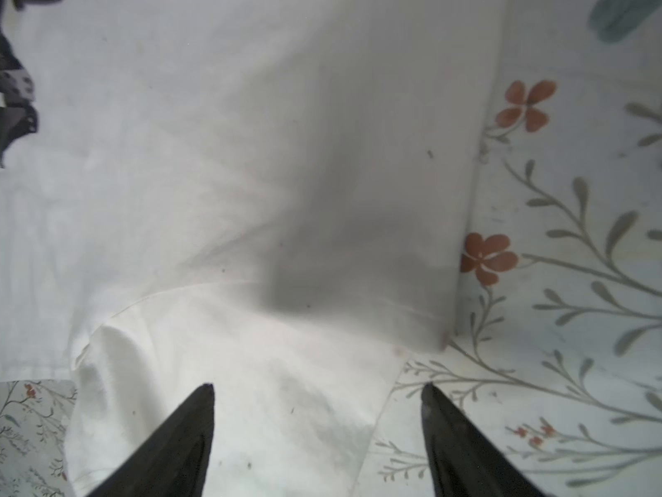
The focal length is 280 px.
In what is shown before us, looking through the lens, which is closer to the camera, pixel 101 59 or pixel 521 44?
pixel 521 44

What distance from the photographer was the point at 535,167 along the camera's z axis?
0.090m

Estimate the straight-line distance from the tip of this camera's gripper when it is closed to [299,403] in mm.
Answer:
54

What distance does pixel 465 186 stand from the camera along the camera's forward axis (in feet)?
0.316

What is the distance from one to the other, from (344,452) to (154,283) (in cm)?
13.0

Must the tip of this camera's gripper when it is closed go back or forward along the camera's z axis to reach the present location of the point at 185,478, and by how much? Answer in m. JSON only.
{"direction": "back", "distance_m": 0.018}

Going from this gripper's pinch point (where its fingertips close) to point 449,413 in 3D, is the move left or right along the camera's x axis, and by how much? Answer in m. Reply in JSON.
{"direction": "right", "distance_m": 0.039}

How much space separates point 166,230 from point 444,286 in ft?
0.427

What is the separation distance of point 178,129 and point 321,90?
0.067m

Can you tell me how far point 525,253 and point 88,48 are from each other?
0.657 ft

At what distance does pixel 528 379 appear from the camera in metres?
0.109

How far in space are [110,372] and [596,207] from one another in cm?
25.9

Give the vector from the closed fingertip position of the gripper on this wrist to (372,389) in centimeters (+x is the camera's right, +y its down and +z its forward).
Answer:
(2.5, 1.2, 3.5)

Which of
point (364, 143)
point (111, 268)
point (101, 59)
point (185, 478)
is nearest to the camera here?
point (185, 478)

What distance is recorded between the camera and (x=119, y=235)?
0.480ft

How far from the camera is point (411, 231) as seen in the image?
0.345 feet

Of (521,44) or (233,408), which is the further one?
(233,408)

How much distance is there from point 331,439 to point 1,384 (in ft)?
1.084

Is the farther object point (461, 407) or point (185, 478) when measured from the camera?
point (461, 407)

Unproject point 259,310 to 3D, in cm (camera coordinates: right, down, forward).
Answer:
(-3.5, 2.8, 13.4)

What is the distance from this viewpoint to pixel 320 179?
0.108 m

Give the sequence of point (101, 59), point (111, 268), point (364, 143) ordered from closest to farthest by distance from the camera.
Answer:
point (364, 143), point (101, 59), point (111, 268)

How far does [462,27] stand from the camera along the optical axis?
84mm

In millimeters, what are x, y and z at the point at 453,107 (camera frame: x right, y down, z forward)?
(39, -42, 91)

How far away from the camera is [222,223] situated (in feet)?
0.412

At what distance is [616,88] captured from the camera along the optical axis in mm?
80

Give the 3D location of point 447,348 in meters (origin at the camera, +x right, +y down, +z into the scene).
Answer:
(0.046, 0.038, 0.115)
